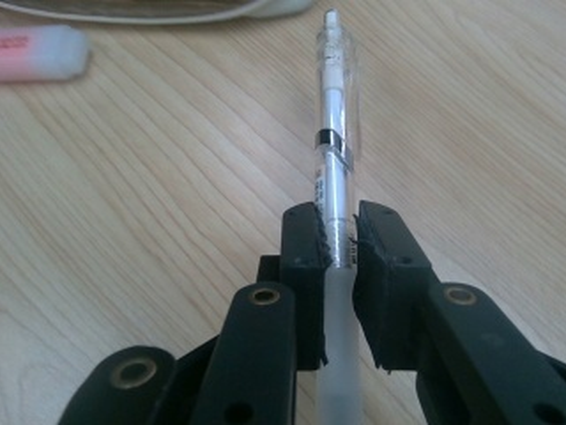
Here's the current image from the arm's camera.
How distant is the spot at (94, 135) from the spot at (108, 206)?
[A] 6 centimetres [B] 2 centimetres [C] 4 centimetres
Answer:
C
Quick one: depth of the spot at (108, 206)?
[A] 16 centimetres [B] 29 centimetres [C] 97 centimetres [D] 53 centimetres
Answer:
A
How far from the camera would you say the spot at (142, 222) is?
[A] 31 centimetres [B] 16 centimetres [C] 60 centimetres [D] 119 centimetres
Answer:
B
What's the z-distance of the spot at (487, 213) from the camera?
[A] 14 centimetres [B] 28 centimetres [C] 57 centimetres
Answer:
A
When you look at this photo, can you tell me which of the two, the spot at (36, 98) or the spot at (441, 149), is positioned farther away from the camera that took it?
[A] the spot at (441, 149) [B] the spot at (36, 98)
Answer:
B
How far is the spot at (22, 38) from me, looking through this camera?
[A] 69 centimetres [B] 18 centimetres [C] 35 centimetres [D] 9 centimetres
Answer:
B
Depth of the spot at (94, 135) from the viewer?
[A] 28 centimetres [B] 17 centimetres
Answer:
B
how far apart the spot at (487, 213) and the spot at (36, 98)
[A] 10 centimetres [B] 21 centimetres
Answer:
B
